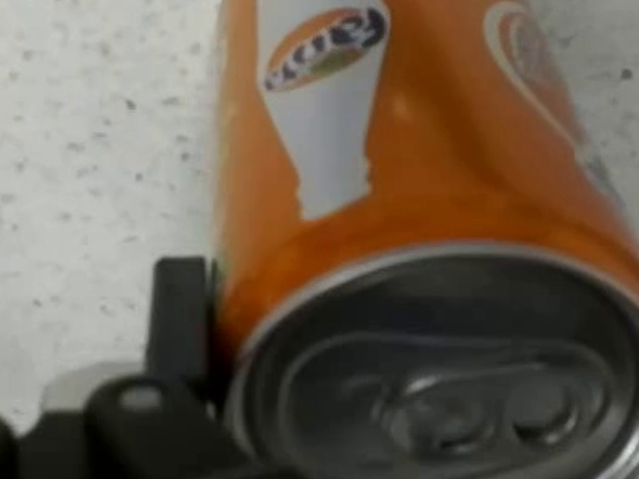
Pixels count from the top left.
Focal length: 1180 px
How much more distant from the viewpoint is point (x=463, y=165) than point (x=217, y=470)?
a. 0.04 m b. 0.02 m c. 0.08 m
a.
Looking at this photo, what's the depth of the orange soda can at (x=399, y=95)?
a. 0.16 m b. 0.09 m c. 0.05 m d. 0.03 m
a.
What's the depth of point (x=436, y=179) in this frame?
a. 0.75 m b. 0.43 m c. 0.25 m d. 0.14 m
d.
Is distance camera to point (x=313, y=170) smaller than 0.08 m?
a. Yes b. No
b.
